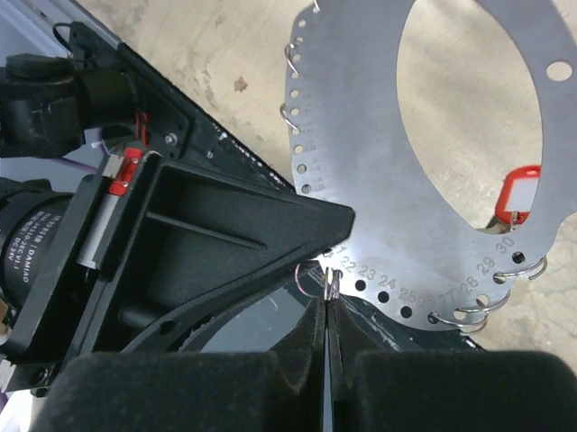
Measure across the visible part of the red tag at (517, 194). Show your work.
Physical span ≈ 1.1 cm
Opposite edges: (502, 189), (533, 200)
Span in the image = √((533 − 502)² + (200 − 189)²) = 33 px
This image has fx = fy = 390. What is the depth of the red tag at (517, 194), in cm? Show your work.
Distance from the camera = focal length × physical span / span in the image = 390 × 1.1 / 33 = 13.0 cm
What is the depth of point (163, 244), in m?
0.160
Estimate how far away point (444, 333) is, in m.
0.380
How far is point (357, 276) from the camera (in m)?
0.154
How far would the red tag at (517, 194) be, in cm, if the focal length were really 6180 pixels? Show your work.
Distance from the camera = focal length × physical span / span in the image = 6180 × 1.1 / 33 = 206.0 cm
